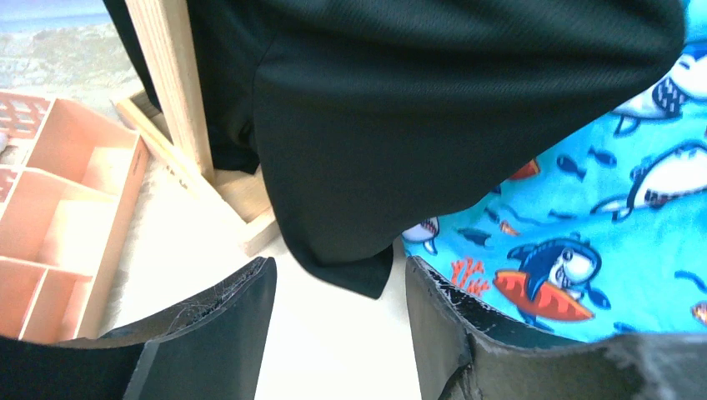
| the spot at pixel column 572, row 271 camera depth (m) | 0.233 |
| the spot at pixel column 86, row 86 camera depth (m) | 0.454 |
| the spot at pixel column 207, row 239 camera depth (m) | 0.408 |
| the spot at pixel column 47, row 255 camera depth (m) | 0.340 |
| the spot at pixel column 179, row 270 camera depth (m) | 0.387 |
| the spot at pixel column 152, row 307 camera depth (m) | 0.366 |
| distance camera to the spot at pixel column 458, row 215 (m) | 0.293 |
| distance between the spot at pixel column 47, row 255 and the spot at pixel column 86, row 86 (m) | 0.235 |
